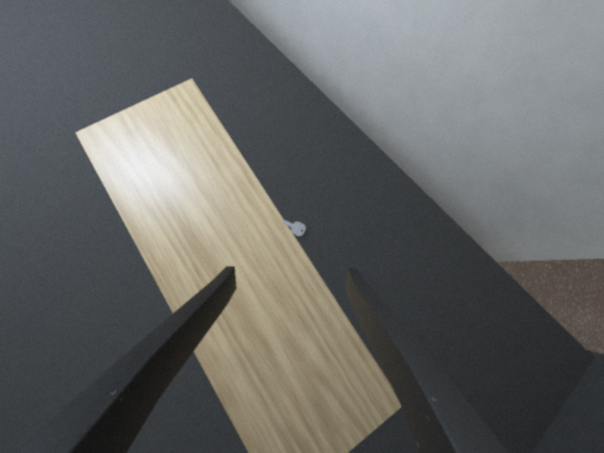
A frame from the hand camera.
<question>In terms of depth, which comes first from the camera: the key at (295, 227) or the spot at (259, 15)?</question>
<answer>The key at (295, 227)</answer>
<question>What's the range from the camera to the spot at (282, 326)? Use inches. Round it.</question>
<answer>14 in</answer>
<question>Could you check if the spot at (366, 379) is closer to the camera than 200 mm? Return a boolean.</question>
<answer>False</answer>
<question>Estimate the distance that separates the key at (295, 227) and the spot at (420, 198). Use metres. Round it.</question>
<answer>0.24 m</answer>
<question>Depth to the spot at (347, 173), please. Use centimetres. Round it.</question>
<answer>41 cm</answer>
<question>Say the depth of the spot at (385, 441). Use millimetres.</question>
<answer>336 mm</answer>
